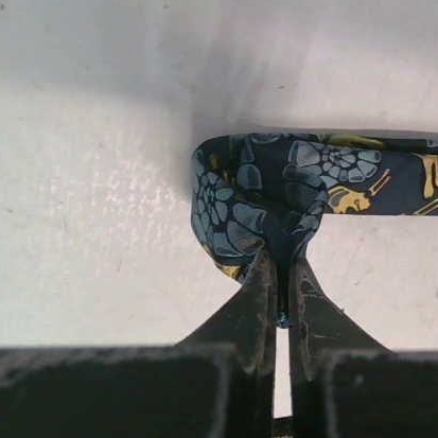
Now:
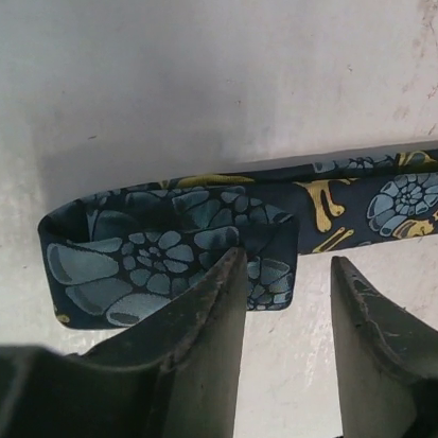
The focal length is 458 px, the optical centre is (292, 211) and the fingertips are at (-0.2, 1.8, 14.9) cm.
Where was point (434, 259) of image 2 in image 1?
out of view
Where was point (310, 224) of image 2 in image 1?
[418, 189]
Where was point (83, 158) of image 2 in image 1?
[269, 103]
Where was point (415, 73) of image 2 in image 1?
out of view
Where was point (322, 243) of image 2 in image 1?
[423, 207]
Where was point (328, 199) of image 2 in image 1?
[436, 171]
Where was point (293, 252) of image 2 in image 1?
[399, 210]
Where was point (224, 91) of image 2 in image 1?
[378, 68]
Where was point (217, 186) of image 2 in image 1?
[360, 147]
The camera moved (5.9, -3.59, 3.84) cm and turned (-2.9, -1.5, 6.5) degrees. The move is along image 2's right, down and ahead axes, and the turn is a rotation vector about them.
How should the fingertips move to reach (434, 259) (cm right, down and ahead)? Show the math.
In image 1: out of view, so can't triangulate
Depth ≈ 25.6 cm
Right of the camera = (x − centre x) × depth ÷ focal length = (434 − 292) × 25.6 ÷ 458 = 7.9 cm
Down from the camera = (y − centre y) × depth ÷ focal length = (259 − 211) × 25.6 ÷ 458 = 2.7 cm
Offset = (right, down, depth) − fingertips = (7.9, 2.7, 25.6) − (-0.2, 1.8, 14.9) = (8.1, 0.9, 10.7) cm
If I closed now, would that point be between the fingertips? no
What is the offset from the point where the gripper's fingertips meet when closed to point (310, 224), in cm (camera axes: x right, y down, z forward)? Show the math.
In image 1: (418, 189)
Lens distortion: small
With the camera's turn undone = (418, 189) rotated by (2.9, 1.5, -6.5) degrees = (427, 150)
Parallax in x = 427 − 310 = 117 px
Pixels from centre = 427 − 292 = 135 px
Depth = (focal length × move right − pixels from centre × move ahead) ÷ parallax = (458 × 5.9 − 135 × 3.84) ÷ 117 = (2702.2 − 518.4) ÷ 117 = 2183.8 ÷ 117 = 18.7 cm
Right of the camera = (x − centre x) × depth ÷ focal length = (310 − 292) × 18.7 ÷ 458 = 0.7 cm
Down from the camera = (y − centre y) × depth ÷ focal length = (224 − 211) × 18.7 ÷ 458 = 0.5 cm
Offset = (right, down, depth) − fingertips = (0.7, 0.5, 18.7) − (-0.2, 1.8, 14.9) = (0.9, -1.3, 3.8) cm
If I closed now, would that point be between the fingertips? no
